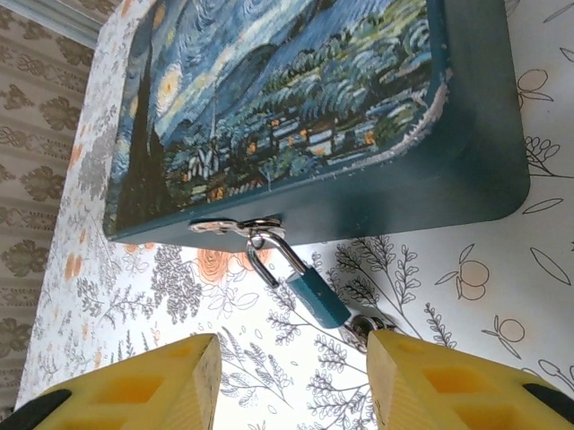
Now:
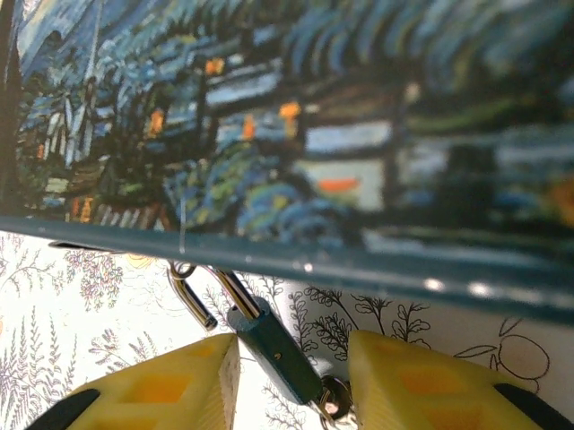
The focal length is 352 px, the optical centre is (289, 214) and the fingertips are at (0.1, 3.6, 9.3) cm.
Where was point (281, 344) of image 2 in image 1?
[321, 286]
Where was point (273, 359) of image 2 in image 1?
[316, 295]
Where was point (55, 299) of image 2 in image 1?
[146, 322]
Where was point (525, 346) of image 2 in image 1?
[474, 266]
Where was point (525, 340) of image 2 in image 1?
[474, 263]
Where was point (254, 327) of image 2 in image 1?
[302, 276]
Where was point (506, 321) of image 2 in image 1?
[462, 253]
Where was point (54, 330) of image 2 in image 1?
[147, 346]
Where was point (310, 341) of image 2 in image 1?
[344, 299]
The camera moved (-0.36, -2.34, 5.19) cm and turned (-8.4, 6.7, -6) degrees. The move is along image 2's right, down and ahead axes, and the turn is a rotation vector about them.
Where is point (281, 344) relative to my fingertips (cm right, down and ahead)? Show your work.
Same point in image 1: (321, 286)
Lens distortion: small
Corrected for the turn = (321, 286) rotated by (8.4, -6.7, 6) degrees = (275, 234)
Shift in y = 234 - 344 = -110 px
Pixels from centre = 234 - 214 = 20 px
Depth = (focal length * move down - pixels from centre * move ahead) / shift = (352 * (-2.34) - 20 * 5.19) / (-110) = (-823.68 - 103.8) / (-110) = -927.48 / (-110) = 8.4 cm
Right of the camera = (x - centre x) * depth / focal length = (281 - 289) * 8.4 / 352 = -0.2 cm
Down from the camera = (y - centre y) * depth / focal length = (344 - 214) * 8.4 / 352 = 3.1 cm
From the fingertips = (right, down, depth) - fingertips = (-0.2, 3.1, 8.4) - (0.1, 3.6, 9.3) = (-0.3, -0.5, -0.9) cm
Is that point where the fingertips would close? yes
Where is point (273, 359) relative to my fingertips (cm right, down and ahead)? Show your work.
Same point in image 1: (316, 295)
Lens distortion: small
Corrected for the turn = (316, 295) rotated by (8.4, -6.7, 6) degrees = (269, 242)
Shift in y = 242 - 359 = -117 px
Pixels from centre = 242 - 214 = 28 px
Depth = (focal length * move down - pixels from centre * move ahead) / shift = (352 * (-2.34) - 28 * 5.19) / (-117) = (-823.68 - 145.32) / (-117) = -969 / (-117) = 8.3 cm
Right of the camera = (x - centre x) * depth / focal length = (273 - 289) * 8.3 / 352 = -0.4 cm
Down from the camera = (y - centre y) * depth / focal length = (359 - 214) * 8.3 / 352 = 3.4 cm
From the fingertips = (right, down, depth) - fingertips = (-0.4, 3.4, 8.3) - (0.1, 3.6, 9.3) = (-0.5, -0.2, -1.0) cm
Is that point where the fingertips would close? yes
